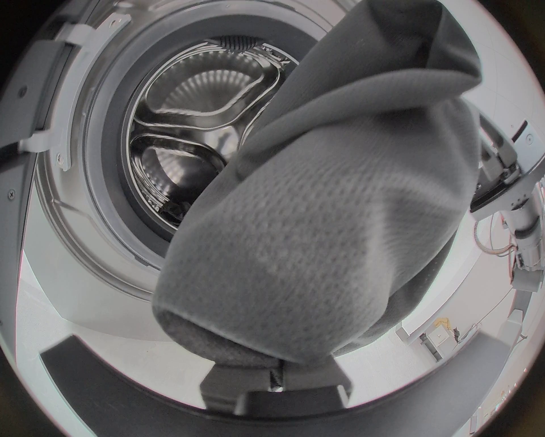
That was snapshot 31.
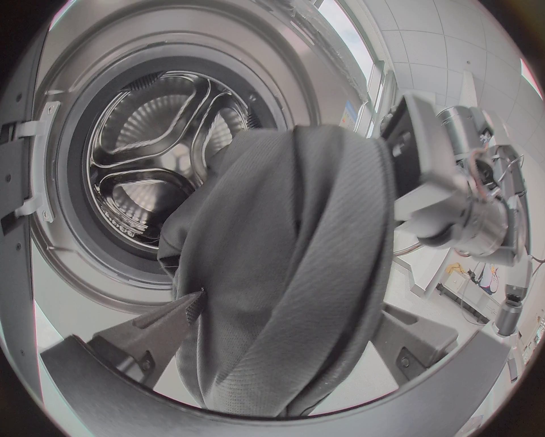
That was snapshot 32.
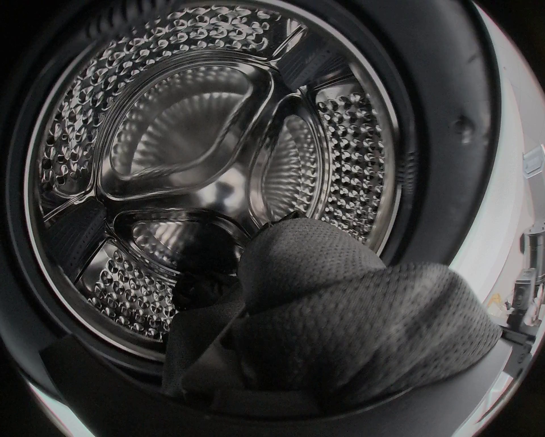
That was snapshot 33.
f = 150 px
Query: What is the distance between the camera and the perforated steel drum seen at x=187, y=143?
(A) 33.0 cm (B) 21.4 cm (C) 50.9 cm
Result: B
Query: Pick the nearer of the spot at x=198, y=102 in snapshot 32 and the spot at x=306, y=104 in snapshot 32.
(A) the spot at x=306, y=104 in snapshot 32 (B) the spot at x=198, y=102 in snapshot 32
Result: A
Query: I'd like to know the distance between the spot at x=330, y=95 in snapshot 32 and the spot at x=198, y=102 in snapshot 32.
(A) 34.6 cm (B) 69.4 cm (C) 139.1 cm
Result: A
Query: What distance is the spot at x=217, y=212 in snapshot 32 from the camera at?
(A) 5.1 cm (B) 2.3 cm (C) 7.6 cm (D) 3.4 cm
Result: C
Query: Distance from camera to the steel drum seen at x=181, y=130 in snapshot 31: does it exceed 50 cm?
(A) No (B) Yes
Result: A
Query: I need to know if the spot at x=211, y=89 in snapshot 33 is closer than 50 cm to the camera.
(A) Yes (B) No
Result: A
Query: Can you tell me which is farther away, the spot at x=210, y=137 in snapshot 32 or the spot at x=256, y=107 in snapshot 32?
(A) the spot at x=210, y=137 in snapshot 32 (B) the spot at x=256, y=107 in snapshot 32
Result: A
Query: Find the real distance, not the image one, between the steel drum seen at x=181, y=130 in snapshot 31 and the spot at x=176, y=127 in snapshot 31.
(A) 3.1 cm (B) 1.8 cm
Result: B
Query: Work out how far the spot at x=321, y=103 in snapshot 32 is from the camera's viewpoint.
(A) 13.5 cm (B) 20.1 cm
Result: B
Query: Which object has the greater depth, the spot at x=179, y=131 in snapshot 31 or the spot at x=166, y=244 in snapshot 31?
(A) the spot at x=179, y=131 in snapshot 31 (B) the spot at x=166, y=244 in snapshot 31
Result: A
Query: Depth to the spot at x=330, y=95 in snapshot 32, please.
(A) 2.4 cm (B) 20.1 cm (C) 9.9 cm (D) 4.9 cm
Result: B
